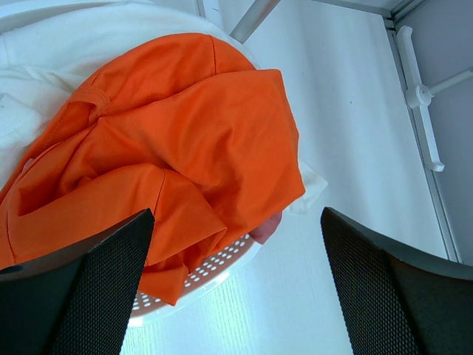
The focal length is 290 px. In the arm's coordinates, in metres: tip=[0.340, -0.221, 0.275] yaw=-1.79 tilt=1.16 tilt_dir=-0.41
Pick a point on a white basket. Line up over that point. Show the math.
White basket: at (229, 260)
Spot straight below the gripper: (175, 232)
Offset right in the image: about 0.069 m
Offset up in the image: about -0.030 m
Image right, in the arm's axes = (cos(yaw), sin(yaw)) = (cos(-1.79), sin(-1.79)) = (-0.217, -0.976)
Image up, in the arm's axes = (-sin(yaw), cos(yaw)) = (0.976, -0.217)
Move = offset right * image right + offset up * image up = 0.069 * (-0.217, -0.976) + (-0.030) * (0.976, -0.217) = (-0.044, -0.061) m
Target = tip + move = (0.340, -0.221) + (-0.044, -0.061) = (0.296, -0.282) m
Distance to move = sqrt((-0.044)^2 + (-0.061)^2) = 0.075 m
Lined up before the move (within 0.02 m)? 0.075 >= 0.02, so no
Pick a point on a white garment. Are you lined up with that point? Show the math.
White garment: at (48, 55)
Spot straight below the gripper: (175, 232)
Offset right in the image: about -0.125 m
Offset up in the image: about 0.149 m
Image right, in the arm's axes = (cos(yaw), sin(yaw)) = (cos(-1.79), sin(-1.79)) = (-0.217, -0.976)
Image up, in the arm's axes = (-sin(yaw), cos(yaw)) = (0.976, -0.217)
Move = offset right * image right + offset up * image up = -0.125 * (-0.217, -0.976) + 0.149 * (0.976, -0.217) = (0.173, 0.090) m
Target = tip + move = (0.340, -0.221) + (0.173, 0.090) = (0.513, -0.131) m
Distance to move = sqrt(0.173^2 + 0.090^2) = 0.195 m
Lined up (within 0.02 m)? 0.195 >= 0.02, so no
